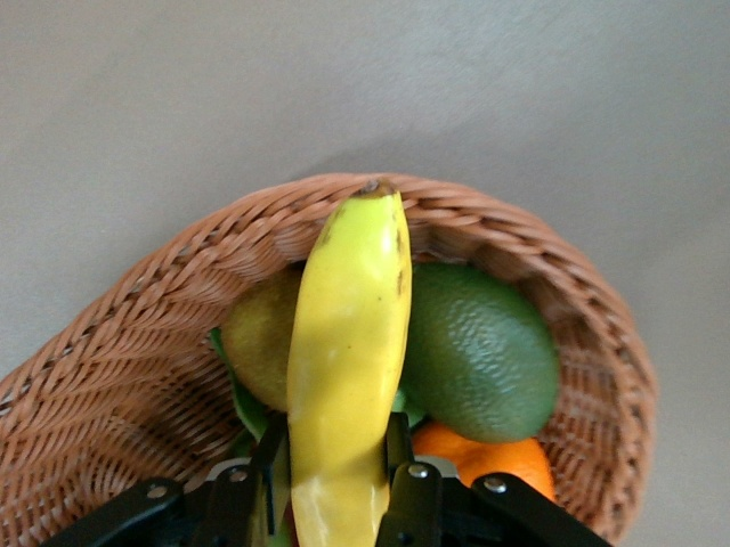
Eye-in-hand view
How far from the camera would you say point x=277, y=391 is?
7.1in
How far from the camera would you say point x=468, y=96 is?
8.4in
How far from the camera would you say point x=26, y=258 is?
9.0in
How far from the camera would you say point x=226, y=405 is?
9.5in
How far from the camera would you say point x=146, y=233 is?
9.0in
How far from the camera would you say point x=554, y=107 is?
8.5in
